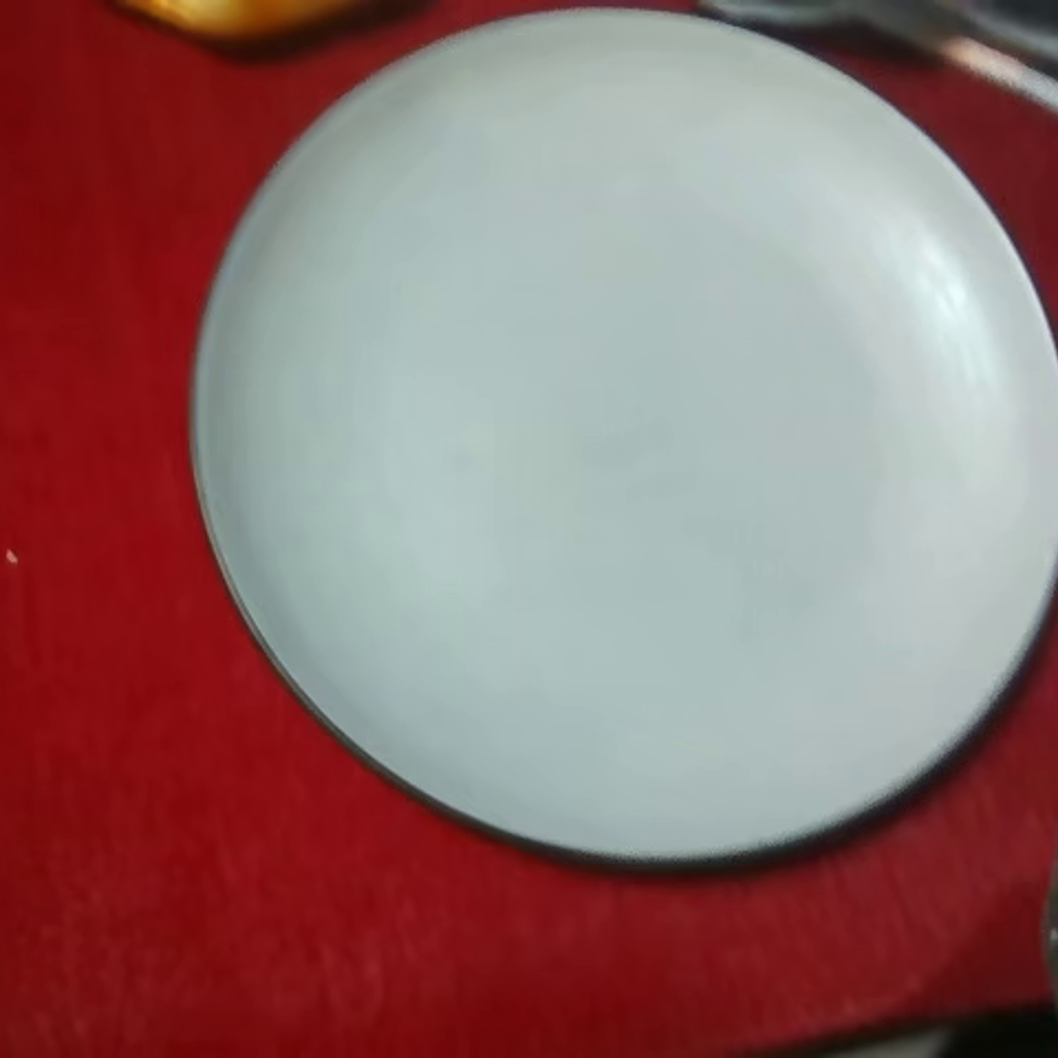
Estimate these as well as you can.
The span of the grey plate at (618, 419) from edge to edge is 22.3 cm.
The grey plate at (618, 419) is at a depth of 35.1 cm.
